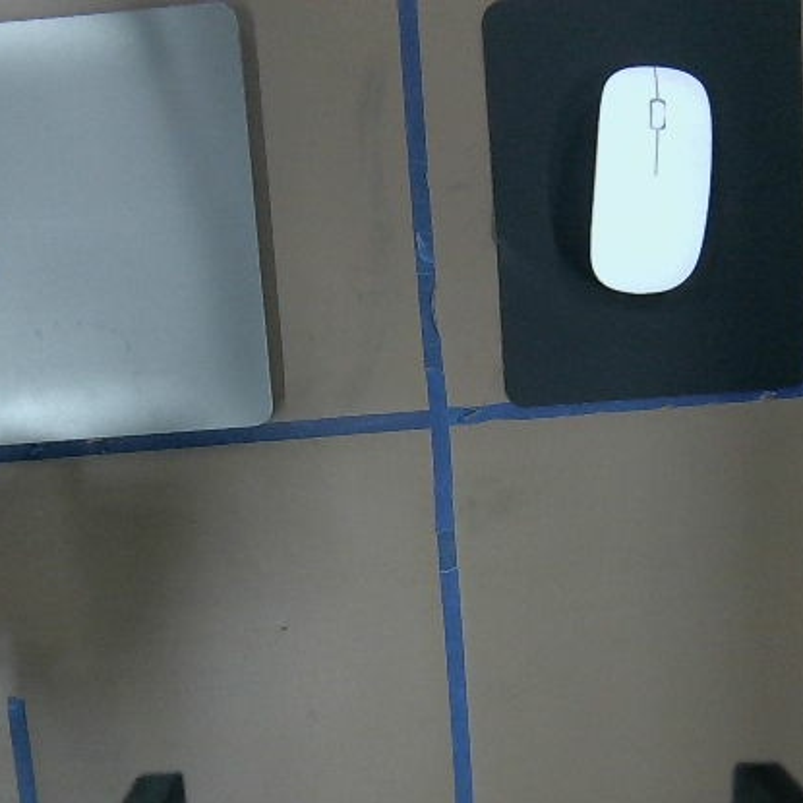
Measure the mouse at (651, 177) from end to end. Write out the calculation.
Actual size ≈ 11.0 cm
Endpoints: (643, 292), (660, 66)
Apparent size = √((660 − 643)² + (292 − 66)²) = 227 px
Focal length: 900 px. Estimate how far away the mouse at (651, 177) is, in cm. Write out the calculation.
Depth = focal length × actual size / apparent size = 900 × 11.0 / 227 = 43.6 cm
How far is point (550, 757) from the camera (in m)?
0.501
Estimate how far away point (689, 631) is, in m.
0.493
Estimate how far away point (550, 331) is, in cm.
47.2
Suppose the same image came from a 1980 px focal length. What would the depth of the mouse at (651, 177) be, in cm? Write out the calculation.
Depth = focal length × actual size / apparent size = 1980 × 11.0 / 227 = 95.9 cm
